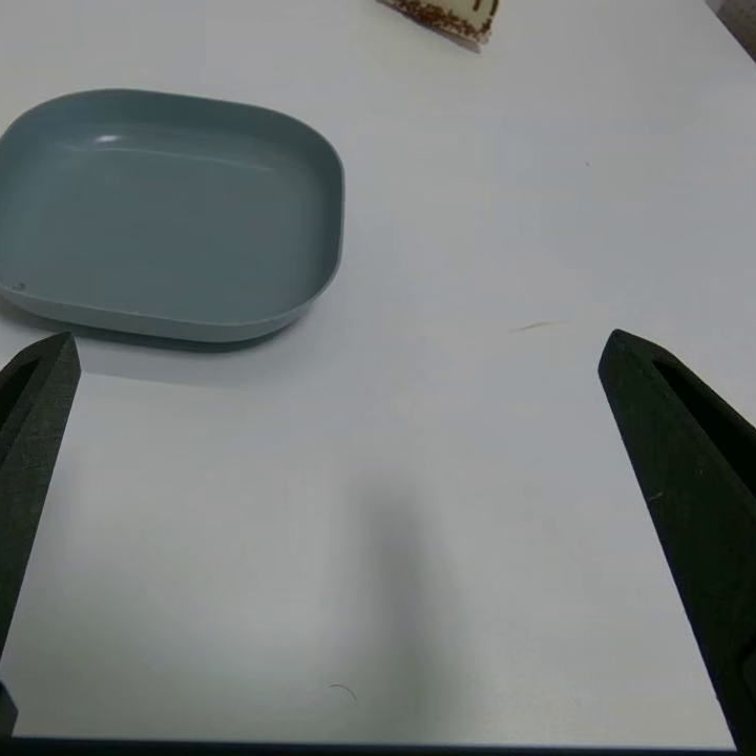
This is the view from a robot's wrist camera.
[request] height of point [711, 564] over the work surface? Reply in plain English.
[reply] It's 10.2 centimeters up.
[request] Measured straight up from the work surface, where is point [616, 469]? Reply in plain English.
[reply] It's 0.0 centimeters up.
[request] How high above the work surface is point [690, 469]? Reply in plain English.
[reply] Its height is 10.5 centimeters.
